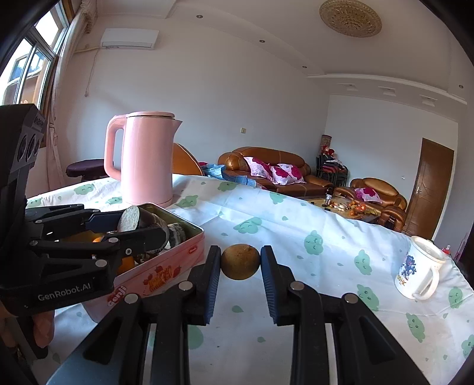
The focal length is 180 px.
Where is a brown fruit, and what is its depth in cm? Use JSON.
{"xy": [240, 261], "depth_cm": 11.1}
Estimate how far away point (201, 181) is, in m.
0.494
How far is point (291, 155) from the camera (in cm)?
339.9
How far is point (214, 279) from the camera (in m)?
0.089
